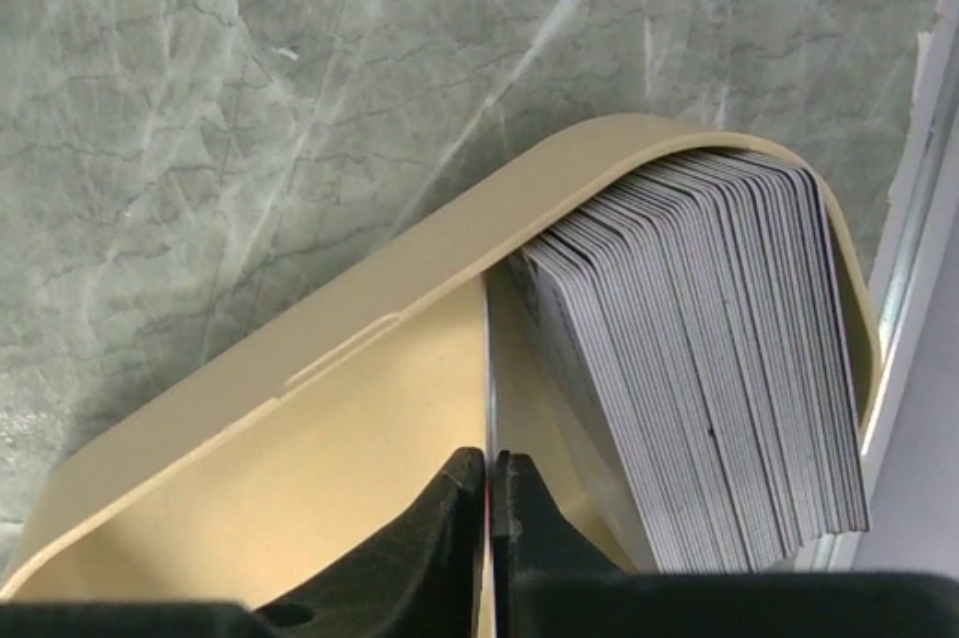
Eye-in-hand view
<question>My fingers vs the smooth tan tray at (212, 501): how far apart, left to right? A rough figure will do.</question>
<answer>3 in left</answer>
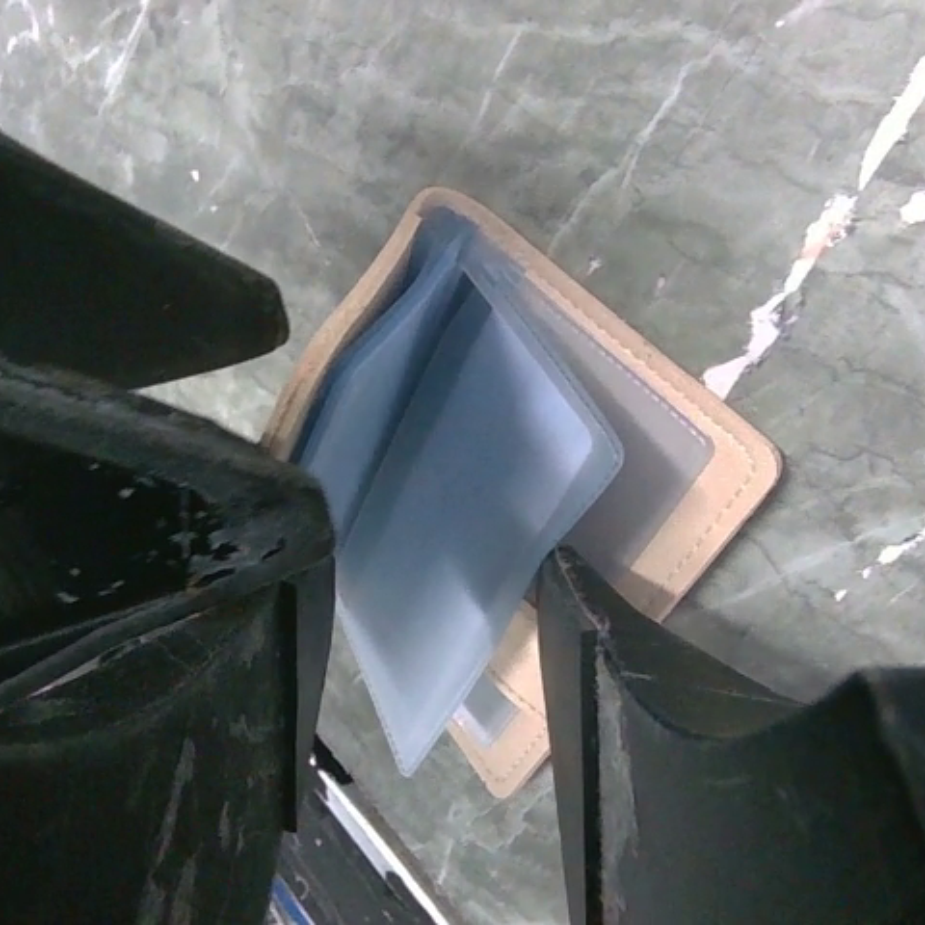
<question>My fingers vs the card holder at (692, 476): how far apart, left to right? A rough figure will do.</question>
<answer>2 in right</answer>
